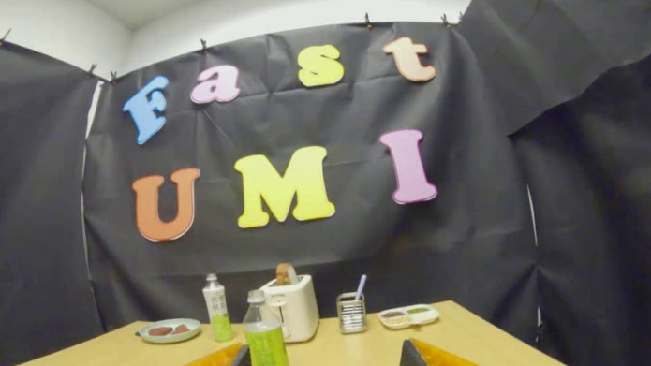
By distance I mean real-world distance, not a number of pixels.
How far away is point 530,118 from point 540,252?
0.539 meters

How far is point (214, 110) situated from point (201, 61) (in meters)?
0.398

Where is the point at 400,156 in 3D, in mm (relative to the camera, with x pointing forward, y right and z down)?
(1057, 266, -113)

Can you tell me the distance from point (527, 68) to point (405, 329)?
40.08 inches

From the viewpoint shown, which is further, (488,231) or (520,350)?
(488,231)

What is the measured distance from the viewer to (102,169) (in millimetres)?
1141

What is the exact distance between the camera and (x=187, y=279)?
38.32 inches

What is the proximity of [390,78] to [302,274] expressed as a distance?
94.1 centimetres

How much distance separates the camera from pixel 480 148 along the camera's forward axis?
1.014 meters

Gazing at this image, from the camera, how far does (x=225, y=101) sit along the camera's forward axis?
1.196 m

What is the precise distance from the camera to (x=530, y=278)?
33.31 inches

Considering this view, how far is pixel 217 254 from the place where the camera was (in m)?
0.998

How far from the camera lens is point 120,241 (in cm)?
102.6

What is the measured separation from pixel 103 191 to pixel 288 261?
94.3 cm

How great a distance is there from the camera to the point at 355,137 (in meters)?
1.104

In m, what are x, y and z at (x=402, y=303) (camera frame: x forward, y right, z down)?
(0.904, 0.258, 0.453)

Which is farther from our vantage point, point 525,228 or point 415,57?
point 415,57

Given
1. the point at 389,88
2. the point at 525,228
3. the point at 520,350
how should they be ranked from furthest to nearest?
the point at 389,88, the point at 525,228, the point at 520,350

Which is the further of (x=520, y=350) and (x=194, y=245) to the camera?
(x=194, y=245)

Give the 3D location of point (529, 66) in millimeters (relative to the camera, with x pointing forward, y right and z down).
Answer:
(769, 676, -488)

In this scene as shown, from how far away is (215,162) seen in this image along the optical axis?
3.651 ft

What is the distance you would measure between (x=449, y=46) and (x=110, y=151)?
65.69 inches

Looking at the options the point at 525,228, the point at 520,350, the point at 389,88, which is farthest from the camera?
the point at 389,88
